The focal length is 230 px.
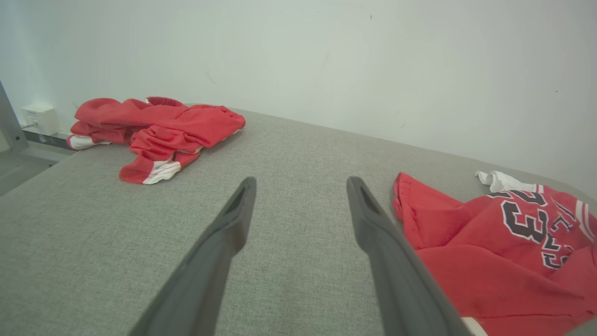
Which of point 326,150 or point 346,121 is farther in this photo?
point 346,121

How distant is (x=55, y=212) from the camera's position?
0.209 metres

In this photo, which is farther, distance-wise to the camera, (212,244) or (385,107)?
(385,107)

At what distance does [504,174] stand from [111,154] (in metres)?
0.604

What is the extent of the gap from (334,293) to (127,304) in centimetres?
16.4

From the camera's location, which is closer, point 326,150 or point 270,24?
point 326,150

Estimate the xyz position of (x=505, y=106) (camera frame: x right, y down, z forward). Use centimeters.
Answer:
(58.8, -20.6, 61.1)

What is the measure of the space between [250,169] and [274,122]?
0.646ft

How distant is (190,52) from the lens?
1.993 ft

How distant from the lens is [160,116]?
1.006 ft

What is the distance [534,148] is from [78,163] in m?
1.094

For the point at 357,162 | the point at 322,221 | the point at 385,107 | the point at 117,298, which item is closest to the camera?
the point at 117,298

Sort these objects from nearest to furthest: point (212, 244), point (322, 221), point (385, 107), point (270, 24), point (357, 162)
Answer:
1. point (212, 244)
2. point (322, 221)
3. point (357, 162)
4. point (270, 24)
5. point (385, 107)

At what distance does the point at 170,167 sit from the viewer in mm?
261

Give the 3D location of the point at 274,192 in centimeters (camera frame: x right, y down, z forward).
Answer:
(-2.9, 1.7, 27.4)

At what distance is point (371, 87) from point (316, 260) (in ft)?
1.822

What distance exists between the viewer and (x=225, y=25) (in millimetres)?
571

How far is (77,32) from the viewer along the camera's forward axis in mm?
596

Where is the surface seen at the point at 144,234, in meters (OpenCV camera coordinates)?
(-0.145, 0.053, 0.206)

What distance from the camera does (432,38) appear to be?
549 mm

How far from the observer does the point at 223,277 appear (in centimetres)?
7.4

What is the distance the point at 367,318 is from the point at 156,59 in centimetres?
78.5

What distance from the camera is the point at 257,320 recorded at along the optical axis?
172 millimetres
